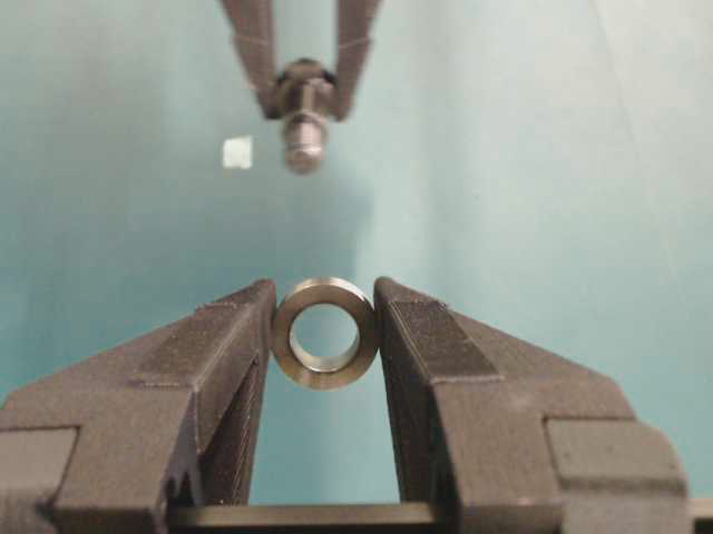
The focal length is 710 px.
Query: Can you tell how far the washer at column 325, row 333 is from the camera? Report lengths in cm. Return JSON.
Result: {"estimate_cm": 24.5}
Query: The washer at column 325, row 333 is how far from the shaft at column 302, row 124? Report lengths in cm. Return JSON.
Result: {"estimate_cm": 10.9}
Query: What distance separates point column 671, row 47 from point column 222, row 65? Report lengths in cm. Return JSON.
Result: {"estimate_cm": 20.5}
Query: Let me know the depth of the shaft at column 302, row 124. Report lengths in cm. Return JSON.
Result: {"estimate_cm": 15.1}
Query: For this image, determine the depth of point column 665, row 241. Report lengths in cm. Return JSON.
Result: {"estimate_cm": 27.5}
Query: Need depth of point column 48, row 512 from the camera. Report lengths in cm. Return JSON.
Result: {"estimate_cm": 6.3}
